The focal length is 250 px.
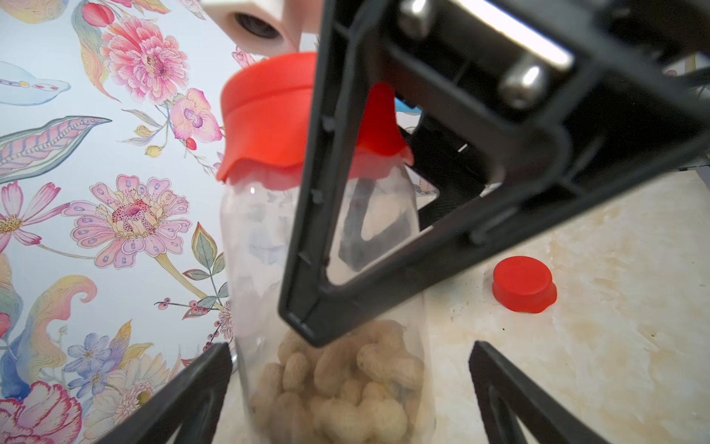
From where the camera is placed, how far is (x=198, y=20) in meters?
0.499

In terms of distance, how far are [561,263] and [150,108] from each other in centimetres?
69.2

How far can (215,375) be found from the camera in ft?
0.281

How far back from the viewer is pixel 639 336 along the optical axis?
0.257 metres

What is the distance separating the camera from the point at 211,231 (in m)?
0.497

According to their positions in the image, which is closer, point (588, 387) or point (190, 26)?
point (588, 387)

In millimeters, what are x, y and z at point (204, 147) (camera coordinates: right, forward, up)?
(-293, 495, 128)

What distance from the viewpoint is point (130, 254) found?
1.315 ft

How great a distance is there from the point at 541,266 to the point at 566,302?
4.7 cm

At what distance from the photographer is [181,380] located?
0.073 m

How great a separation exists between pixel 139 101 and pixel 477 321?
62.2 cm

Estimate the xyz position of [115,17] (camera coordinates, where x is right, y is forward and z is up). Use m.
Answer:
(-0.384, 0.403, 0.302)

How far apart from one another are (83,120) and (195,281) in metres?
0.289

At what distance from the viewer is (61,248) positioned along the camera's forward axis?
34.6 centimetres

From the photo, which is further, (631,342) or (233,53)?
(233,53)

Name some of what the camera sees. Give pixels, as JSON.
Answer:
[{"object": "red lid", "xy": [269, 112]}, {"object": "clear jar", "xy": [265, 246]}]

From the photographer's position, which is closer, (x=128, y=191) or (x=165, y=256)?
(x=128, y=191)

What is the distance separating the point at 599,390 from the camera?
239 mm
